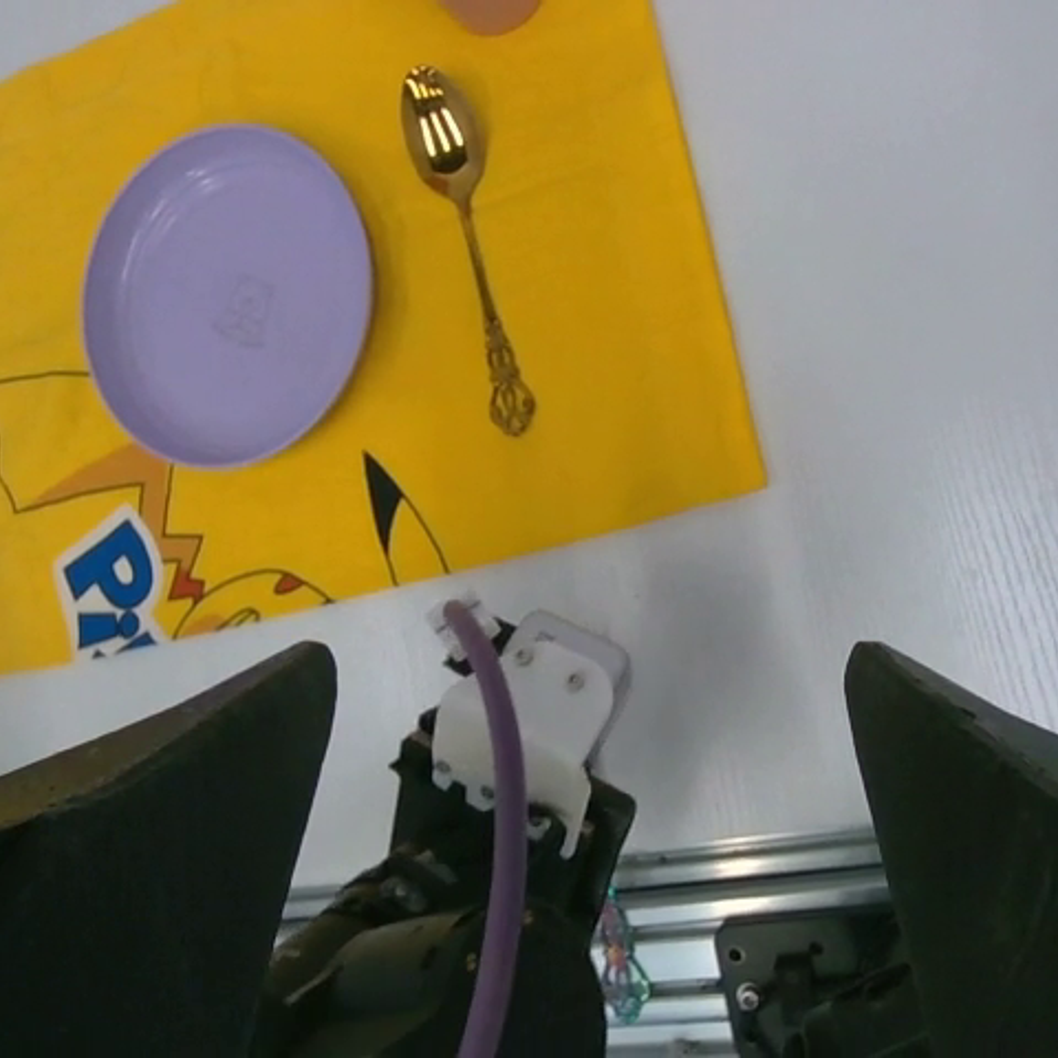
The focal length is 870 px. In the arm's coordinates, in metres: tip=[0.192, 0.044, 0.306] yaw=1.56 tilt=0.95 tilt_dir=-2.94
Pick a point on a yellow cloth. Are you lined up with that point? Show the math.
Yellow cloth: at (591, 225)
Going straight down, the gripper lands at: (758, 603)
Offset right in the picture ≈ -0.086 m
Offset up in the picture ≈ 0.199 m
Picture right, in the arm's axes = (cos(yaw), sin(yaw)) = (cos(1.56), sin(1.56)) = (0.011, 1.000)
Picture up, in the arm's axes = (-sin(yaw), cos(yaw)) = (-1.000, 0.011)
Move = offset right × picture right + offset up × picture up = -0.086 × (0.011, 1.000) + 0.199 × (-1.000, 0.011) = (-0.200, -0.084) m
Target = tip + move = (0.192, 0.044) + (-0.200, -0.084) = (-0.008, -0.040) m
Distance to move = √((-0.200)² + (-0.084)²) = 0.217 m
Lined up (within 0.02 m)? 0.217 ≥ 0.02, so no
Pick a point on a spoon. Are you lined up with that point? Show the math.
Spoon: at (439, 131)
Going straight down, the gripper lands at: (758, 603)
Offset right in the picture ≈ -0.166 m
Offset up in the picture ≈ 0.251 m
Picture right, in the arm's axes = (cos(yaw), sin(yaw)) = (cos(1.56), sin(1.56)) = (0.011, 1.000)
Picture up, in the arm's axes = (-sin(yaw), cos(yaw)) = (-1.000, 0.011)
Move = offset right × picture right + offset up × picture up = -0.166 × (0.011, 1.000) + 0.251 × (-1.000, 0.011) = (-0.253, -0.163) m
Target = tip + move = (0.192, 0.044) + (-0.253, -0.163) = (-0.061, -0.119) m
Distance to move = √((-0.253)² + (-0.163)²) = 0.301 m
Lined up (within 0.02 m)? 0.301 ≥ 0.02, so no
